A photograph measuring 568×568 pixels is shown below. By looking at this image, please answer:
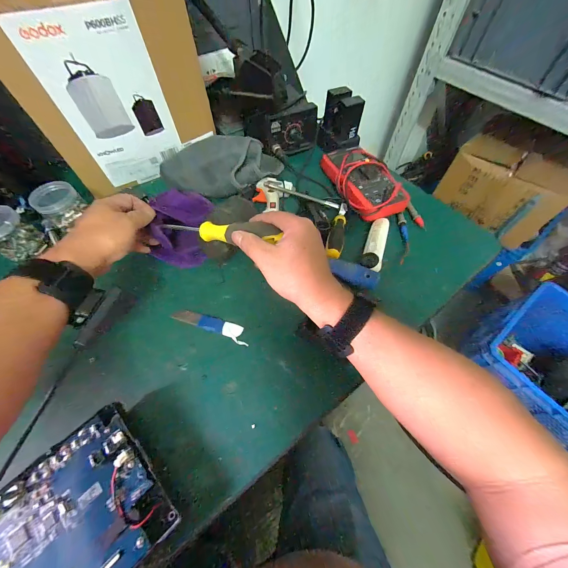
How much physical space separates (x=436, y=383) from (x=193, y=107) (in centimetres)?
55.7

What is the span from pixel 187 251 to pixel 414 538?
1.173 metres

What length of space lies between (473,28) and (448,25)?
0.282 feet

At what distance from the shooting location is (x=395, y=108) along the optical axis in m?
1.139

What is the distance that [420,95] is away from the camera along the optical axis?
1.038 metres

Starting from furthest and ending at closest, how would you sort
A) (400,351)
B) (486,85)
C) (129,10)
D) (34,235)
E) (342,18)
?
(486,85) → (342,18) → (34,235) → (129,10) → (400,351)

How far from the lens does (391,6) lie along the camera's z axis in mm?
842

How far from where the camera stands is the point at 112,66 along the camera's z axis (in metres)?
0.354

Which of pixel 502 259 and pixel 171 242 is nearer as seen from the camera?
pixel 171 242

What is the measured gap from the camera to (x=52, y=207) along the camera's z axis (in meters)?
0.396

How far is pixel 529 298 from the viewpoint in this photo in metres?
1.047

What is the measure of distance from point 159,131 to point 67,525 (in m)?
0.543

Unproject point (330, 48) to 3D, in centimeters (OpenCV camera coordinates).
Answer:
(16.7, -84.1, 88.7)

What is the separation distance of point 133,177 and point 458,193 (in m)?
1.174

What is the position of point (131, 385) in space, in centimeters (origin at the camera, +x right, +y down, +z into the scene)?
(-19.0, 12.6, 30.9)

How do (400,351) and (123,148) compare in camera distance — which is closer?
(400,351)

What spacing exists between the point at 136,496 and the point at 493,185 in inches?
49.29

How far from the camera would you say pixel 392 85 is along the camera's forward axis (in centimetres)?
103.7

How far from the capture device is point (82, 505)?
236 millimetres

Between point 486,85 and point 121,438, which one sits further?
point 486,85

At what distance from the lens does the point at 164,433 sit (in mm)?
287

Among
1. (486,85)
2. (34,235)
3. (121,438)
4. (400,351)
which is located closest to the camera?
(400,351)

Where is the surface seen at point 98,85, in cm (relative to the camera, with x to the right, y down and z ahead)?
(-27.0, -28.9, 36.1)
